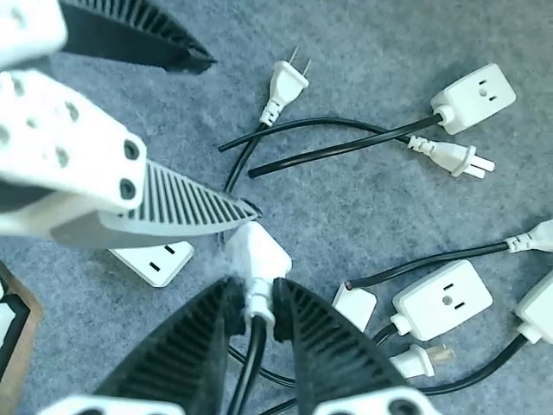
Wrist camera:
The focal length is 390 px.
From the lens, the white connector near [257, 250] is about 13.3 centimetres away.
Looking through the camera, the loose plug near [288, 86] is about 24.1 centimetres away.
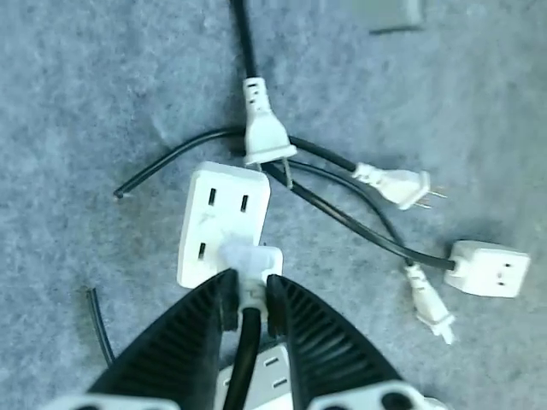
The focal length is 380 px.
From the lens, the counter near [86, 102] is about 15.9 centimetres away.
Looking through the camera, the spot at [91, 48] is about 15.6 centimetres away.
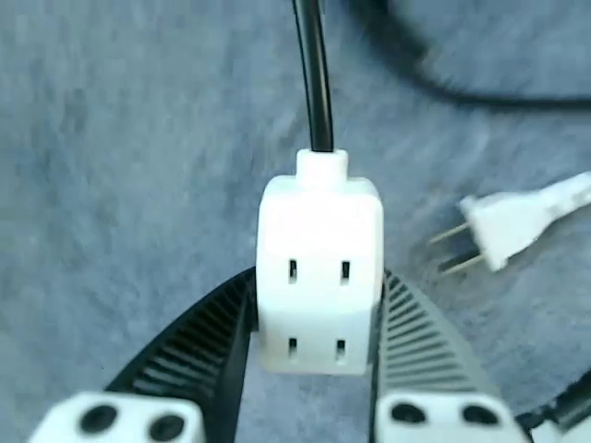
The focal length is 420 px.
From the lens, the grey desk near [121, 167] is about 15.3 centimetres away.
Looking through the camera, the loose plug near [502, 229] is about 13.1 centimetres away.
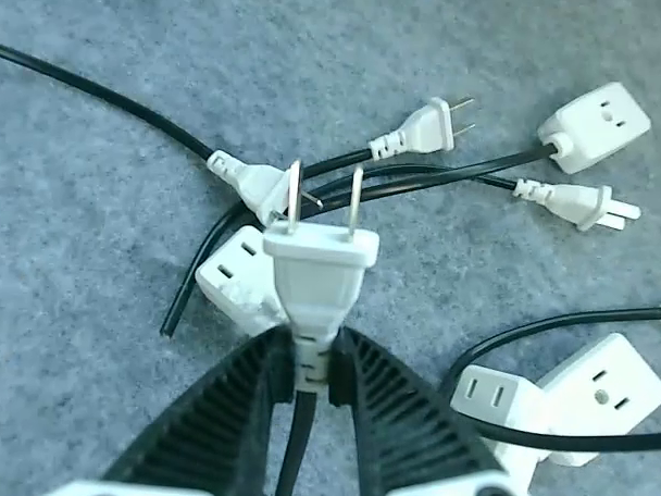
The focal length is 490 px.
From the lens, the white block socket near [239, 274] is about 17.7 centimetres away.
Looking through the camera, the grey carpet near [87, 317] is about 18.3 centimetres away.
